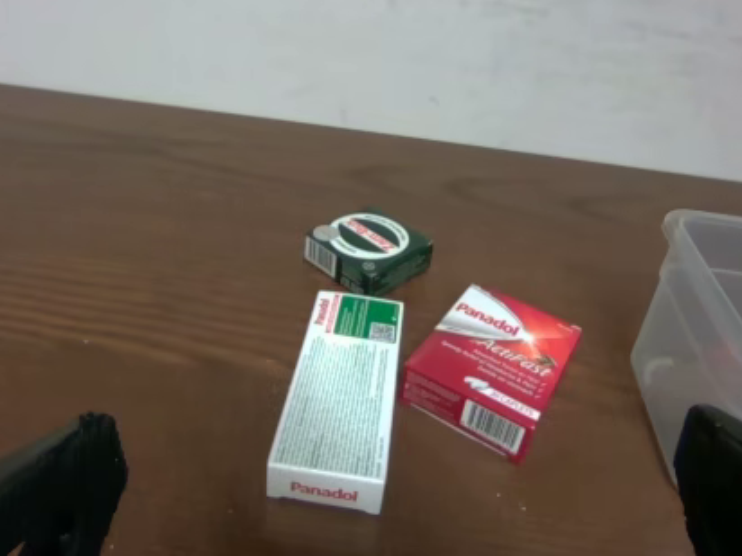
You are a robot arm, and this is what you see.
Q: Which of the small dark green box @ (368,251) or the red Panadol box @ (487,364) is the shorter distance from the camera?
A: red Panadol box
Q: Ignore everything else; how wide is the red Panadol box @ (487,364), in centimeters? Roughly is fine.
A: 7
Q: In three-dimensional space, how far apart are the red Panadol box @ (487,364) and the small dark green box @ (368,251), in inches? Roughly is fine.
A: 5
